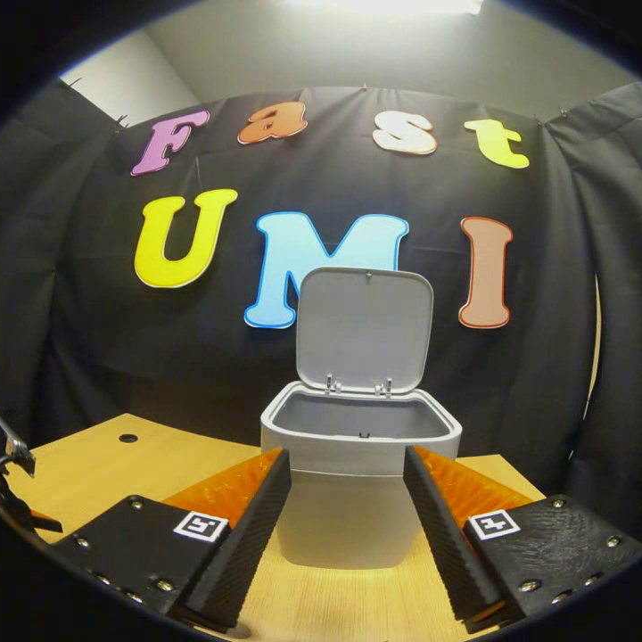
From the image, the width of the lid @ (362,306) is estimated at 188 mm.
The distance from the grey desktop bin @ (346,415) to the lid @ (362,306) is 185 mm.
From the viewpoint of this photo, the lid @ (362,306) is 385 mm away.
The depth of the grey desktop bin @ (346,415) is 407 mm.
